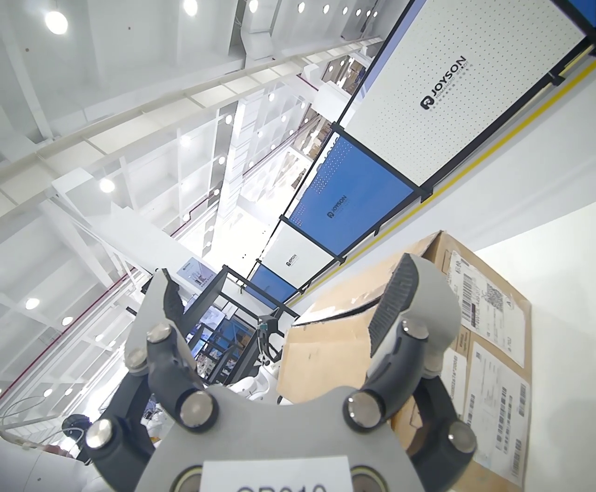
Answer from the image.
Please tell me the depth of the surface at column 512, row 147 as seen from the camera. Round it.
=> 1.4 m.
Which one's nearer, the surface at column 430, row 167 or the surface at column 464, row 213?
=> The surface at column 464, row 213.
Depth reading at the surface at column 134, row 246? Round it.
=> 4.0 m.
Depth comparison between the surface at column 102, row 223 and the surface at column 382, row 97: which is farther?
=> The surface at column 102, row 223.
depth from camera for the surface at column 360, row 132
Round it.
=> 2.2 m.
